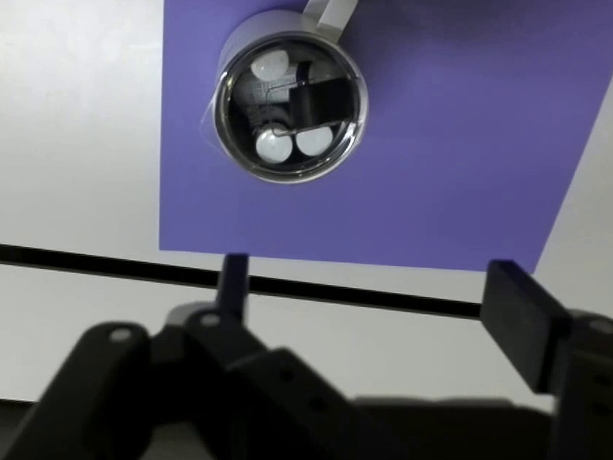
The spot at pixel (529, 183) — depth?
45 cm
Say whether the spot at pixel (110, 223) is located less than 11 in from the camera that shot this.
no
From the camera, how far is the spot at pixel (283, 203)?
43 cm
